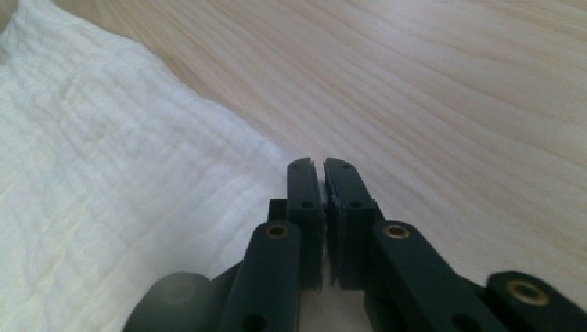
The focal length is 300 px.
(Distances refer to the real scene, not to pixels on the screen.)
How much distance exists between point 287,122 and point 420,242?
8.6cm

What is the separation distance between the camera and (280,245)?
0.063 m

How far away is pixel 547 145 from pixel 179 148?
14.7cm

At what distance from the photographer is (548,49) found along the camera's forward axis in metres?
0.128

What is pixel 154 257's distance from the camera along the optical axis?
3.99 inches

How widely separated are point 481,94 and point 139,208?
15.0 cm

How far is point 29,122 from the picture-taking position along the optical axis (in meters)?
0.172

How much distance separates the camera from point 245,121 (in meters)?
0.142

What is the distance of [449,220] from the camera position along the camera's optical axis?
10.2 cm

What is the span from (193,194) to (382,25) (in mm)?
126

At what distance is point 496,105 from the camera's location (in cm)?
12.0

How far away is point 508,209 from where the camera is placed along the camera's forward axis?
0.099 m

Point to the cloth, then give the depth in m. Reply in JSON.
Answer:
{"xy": [89, 158], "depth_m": 0.145}

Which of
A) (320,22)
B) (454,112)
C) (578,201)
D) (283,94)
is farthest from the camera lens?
(320,22)

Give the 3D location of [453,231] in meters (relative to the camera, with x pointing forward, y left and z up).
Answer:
(0.099, -0.053, -0.022)

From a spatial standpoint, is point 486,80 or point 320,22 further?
point 320,22

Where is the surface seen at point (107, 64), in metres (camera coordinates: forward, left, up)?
(0.178, 0.111, 0.061)

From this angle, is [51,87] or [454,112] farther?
[51,87]
